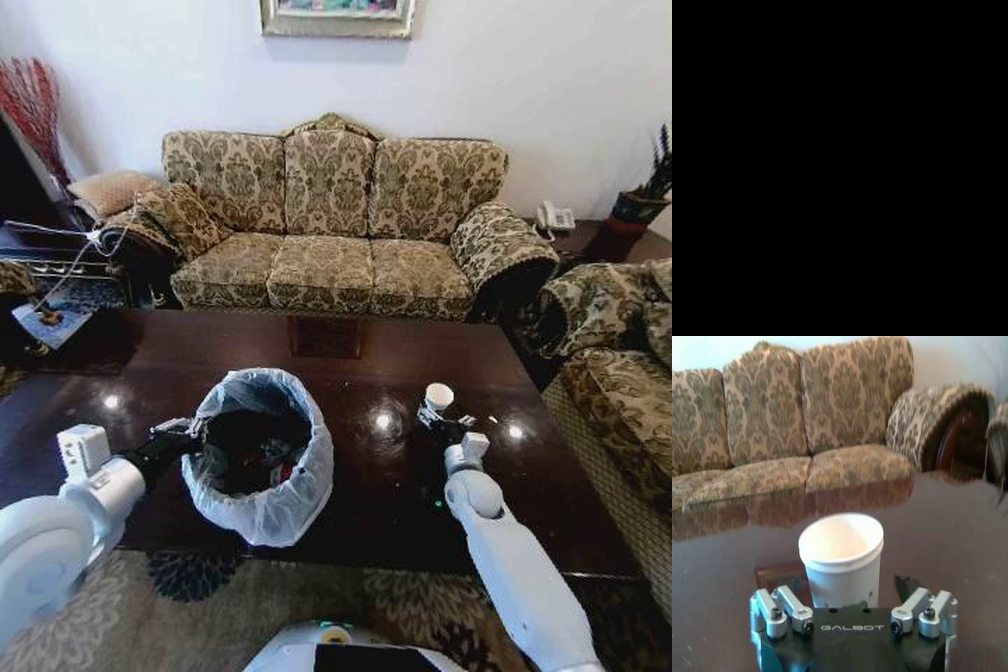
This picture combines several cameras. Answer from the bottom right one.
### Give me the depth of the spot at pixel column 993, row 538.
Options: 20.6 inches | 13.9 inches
13.9 inches

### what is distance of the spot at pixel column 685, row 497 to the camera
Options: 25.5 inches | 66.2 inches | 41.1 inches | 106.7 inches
41.1 inches

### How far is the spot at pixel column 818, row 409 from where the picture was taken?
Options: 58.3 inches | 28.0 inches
58.3 inches

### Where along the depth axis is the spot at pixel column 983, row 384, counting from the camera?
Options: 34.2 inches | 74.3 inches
74.3 inches

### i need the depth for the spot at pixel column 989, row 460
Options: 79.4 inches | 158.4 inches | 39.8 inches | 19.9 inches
39.8 inches

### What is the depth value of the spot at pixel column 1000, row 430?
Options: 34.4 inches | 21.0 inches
34.4 inches

